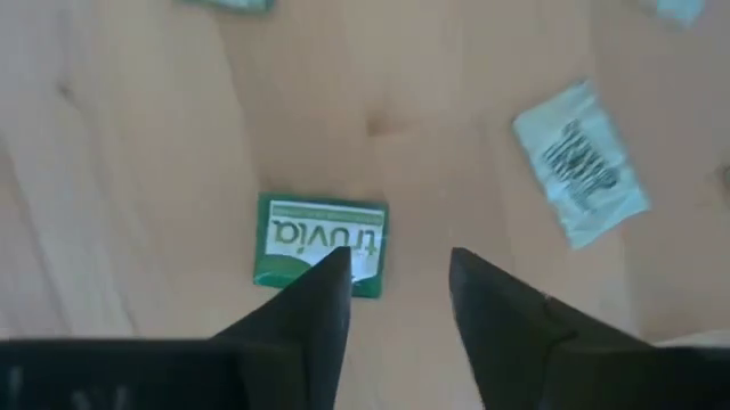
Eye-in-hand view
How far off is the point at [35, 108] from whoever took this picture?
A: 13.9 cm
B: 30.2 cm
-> A
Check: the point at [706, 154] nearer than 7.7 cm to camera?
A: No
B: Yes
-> A
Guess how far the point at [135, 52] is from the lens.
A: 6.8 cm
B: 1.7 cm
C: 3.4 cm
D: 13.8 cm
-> D
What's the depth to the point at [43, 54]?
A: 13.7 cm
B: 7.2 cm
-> A
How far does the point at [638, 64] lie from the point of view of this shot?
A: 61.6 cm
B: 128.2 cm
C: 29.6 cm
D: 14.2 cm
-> D
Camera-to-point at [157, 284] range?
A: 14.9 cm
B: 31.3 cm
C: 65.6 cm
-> A
